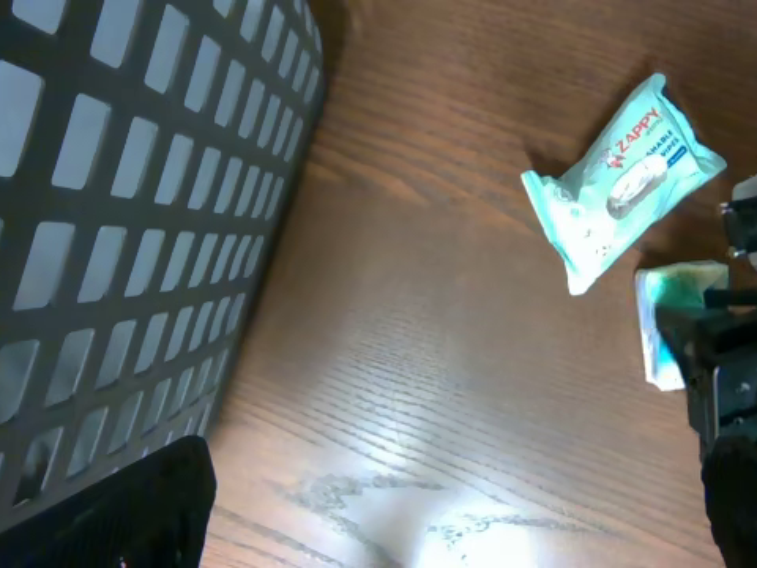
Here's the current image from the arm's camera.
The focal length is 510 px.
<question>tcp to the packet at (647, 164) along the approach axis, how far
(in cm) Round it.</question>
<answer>23</answer>
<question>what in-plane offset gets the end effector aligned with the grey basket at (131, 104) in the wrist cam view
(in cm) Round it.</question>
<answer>10 left, then 5 up</answer>
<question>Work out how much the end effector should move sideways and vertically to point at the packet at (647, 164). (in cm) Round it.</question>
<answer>11 right, then 0 up</answer>
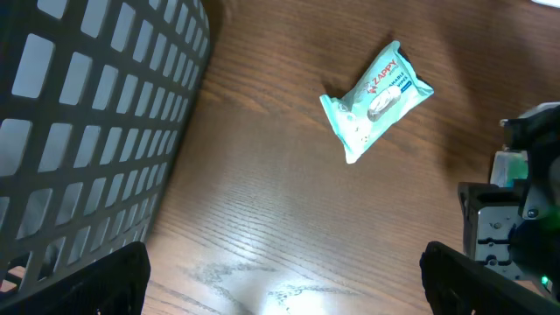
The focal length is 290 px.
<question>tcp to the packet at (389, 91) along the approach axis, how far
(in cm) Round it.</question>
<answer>23</answer>
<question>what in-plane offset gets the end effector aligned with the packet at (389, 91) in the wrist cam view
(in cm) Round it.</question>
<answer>11 right, then 0 up</answer>
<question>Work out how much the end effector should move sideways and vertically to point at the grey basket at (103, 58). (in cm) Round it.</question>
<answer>10 left, then 5 up</answer>
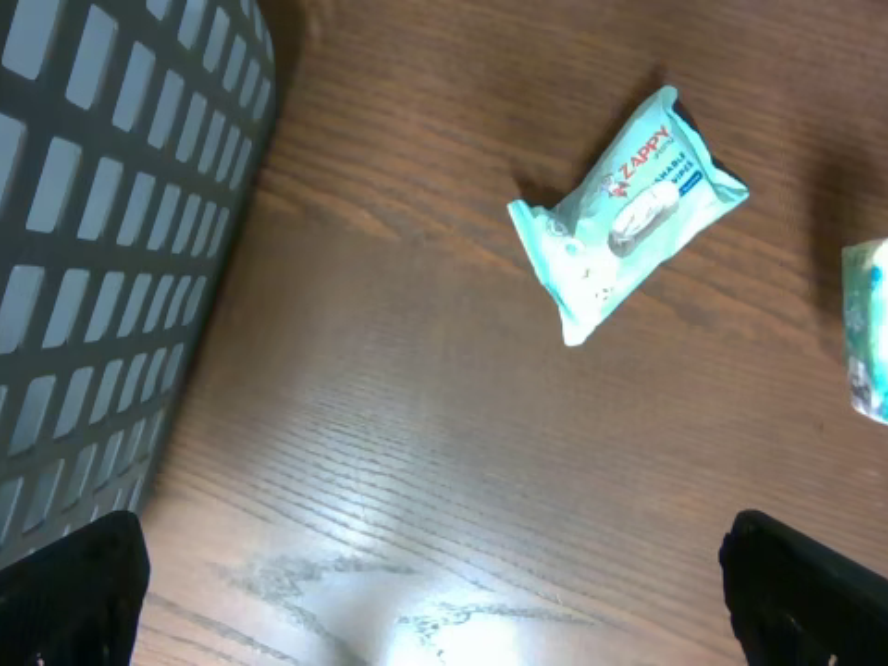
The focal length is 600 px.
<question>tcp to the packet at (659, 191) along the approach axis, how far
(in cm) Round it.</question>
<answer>23</answer>
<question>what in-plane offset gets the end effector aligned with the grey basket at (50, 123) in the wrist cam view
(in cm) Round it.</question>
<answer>10 left, then 5 up</answer>
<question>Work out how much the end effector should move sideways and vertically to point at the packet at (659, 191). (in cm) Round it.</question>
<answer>11 right, then 1 up</answer>
